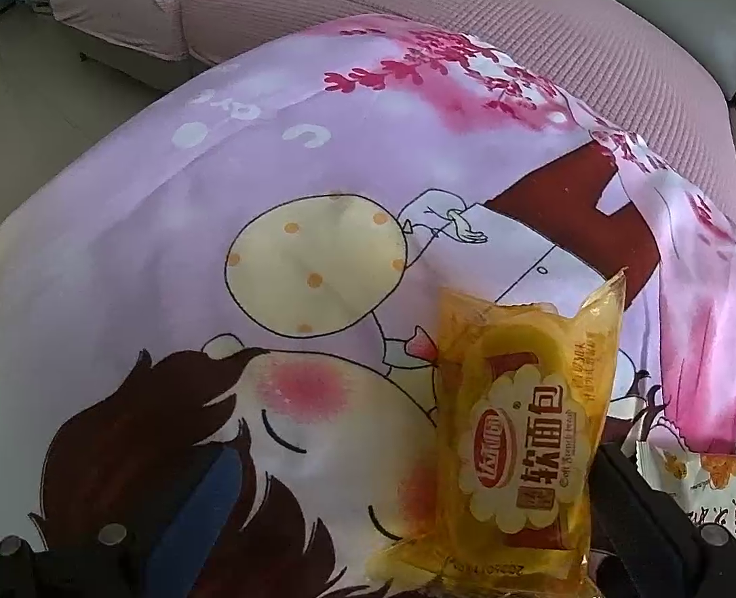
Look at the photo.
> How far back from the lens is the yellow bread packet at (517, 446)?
95 millimeters.
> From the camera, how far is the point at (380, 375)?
Somewhere near 134 millimeters.
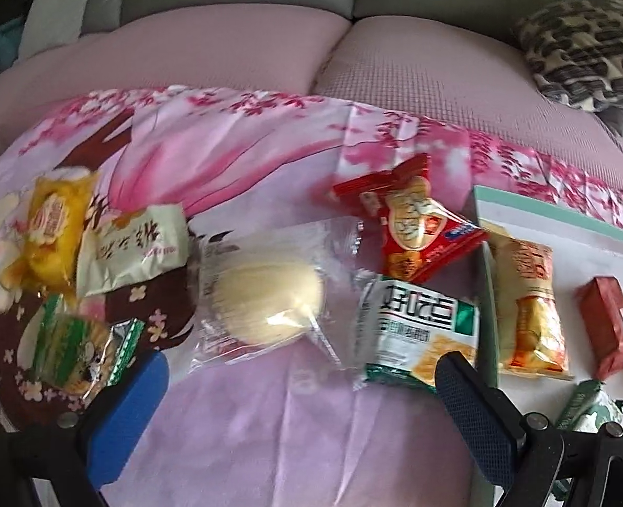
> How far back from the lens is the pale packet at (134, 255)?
184 millimeters.
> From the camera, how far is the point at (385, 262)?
Somewhere near 189 millimeters.
